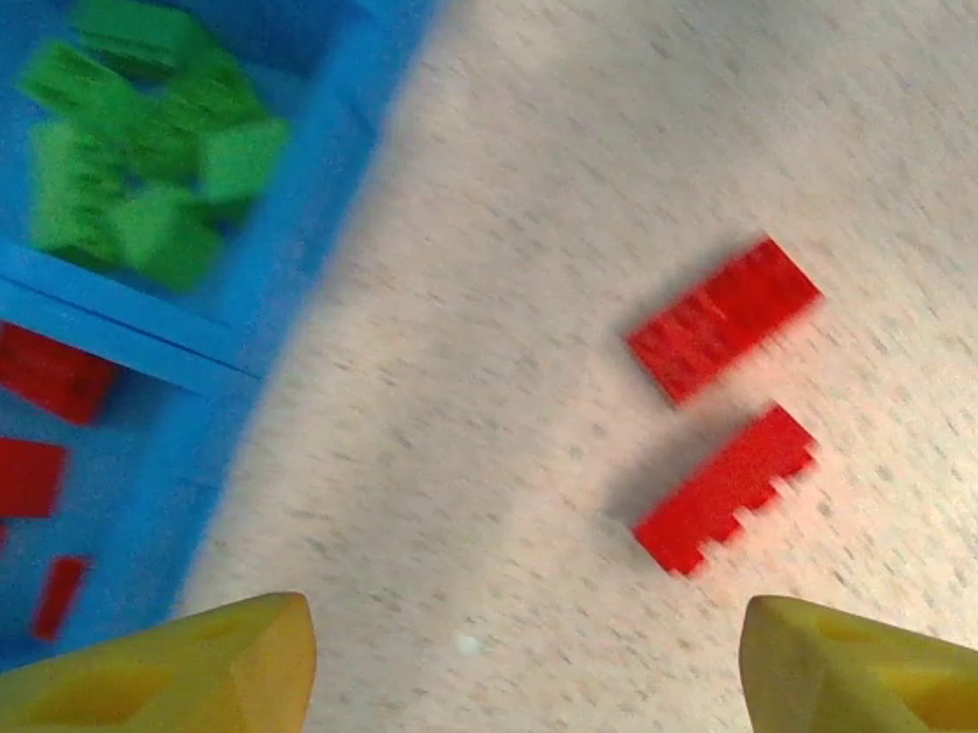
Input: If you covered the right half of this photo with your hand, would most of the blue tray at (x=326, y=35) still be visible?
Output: Yes.
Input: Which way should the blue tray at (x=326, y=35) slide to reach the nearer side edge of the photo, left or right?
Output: Left.
